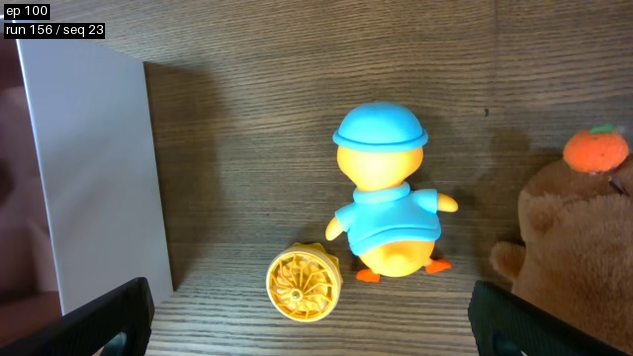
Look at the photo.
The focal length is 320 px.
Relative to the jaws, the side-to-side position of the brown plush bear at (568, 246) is 12 centimetres to the right.
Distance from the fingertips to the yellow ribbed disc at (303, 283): 12 centimetres.
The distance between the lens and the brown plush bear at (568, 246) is 15 centimetres.
